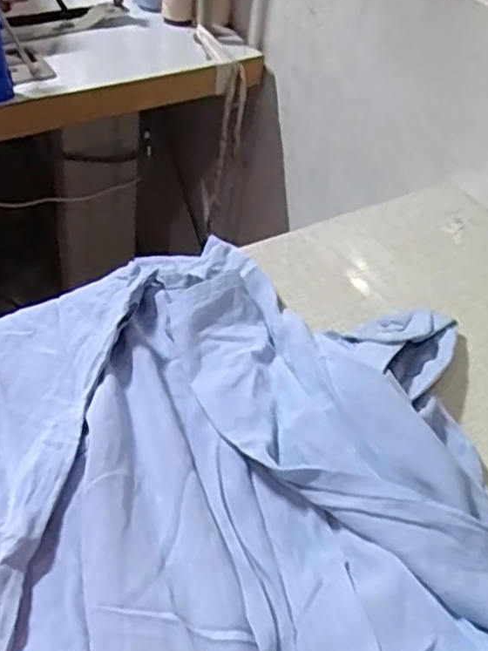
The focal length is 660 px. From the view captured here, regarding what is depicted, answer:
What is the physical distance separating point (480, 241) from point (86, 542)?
16.81 inches

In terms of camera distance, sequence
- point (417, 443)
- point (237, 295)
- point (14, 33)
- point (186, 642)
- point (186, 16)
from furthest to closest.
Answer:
point (186, 16), point (14, 33), point (237, 295), point (417, 443), point (186, 642)

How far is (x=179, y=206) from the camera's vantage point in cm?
112.4

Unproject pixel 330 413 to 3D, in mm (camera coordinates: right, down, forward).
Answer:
(51, 52, 395)

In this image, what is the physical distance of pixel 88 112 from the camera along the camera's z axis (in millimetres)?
725

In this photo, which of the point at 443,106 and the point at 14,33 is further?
the point at 14,33

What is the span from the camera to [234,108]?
0.813 metres

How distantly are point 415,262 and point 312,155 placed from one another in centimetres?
30.3

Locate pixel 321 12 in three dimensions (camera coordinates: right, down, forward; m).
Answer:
(0.083, -0.338, 0.738)

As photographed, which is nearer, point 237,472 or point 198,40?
point 237,472

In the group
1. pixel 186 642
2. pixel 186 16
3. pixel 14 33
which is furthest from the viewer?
pixel 186 16

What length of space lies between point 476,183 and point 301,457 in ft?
1.250

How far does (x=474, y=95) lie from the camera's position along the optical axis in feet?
2.038

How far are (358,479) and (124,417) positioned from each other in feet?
0.458

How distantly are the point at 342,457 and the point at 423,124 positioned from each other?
0.433m

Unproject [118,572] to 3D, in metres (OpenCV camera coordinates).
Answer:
(-0.062, 0.122, 0.321)

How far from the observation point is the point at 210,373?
1.402 ft

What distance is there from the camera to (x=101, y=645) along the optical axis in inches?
11.70

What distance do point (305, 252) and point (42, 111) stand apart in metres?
0.340

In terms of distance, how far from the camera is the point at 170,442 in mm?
393

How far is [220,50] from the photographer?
811 mm

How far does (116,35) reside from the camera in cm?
82.2

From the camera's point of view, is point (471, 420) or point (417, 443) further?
point (471, 420)
